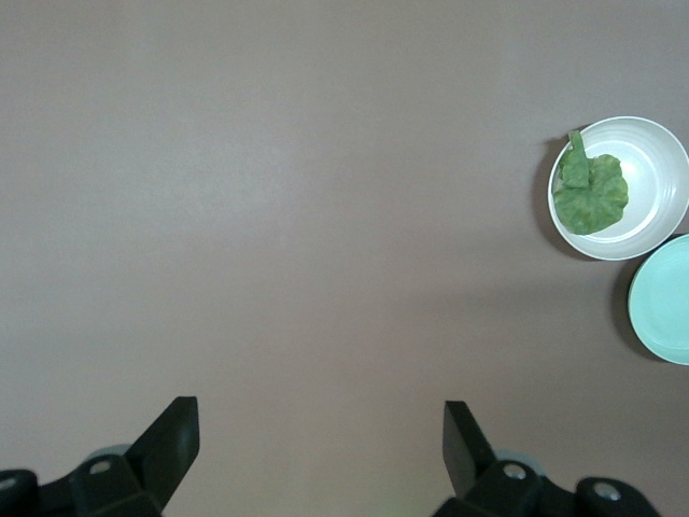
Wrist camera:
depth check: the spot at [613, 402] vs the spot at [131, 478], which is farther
the spot at [613, 402]
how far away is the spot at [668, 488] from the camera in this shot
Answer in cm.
67.1 cm
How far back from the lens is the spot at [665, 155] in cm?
58.4 cm
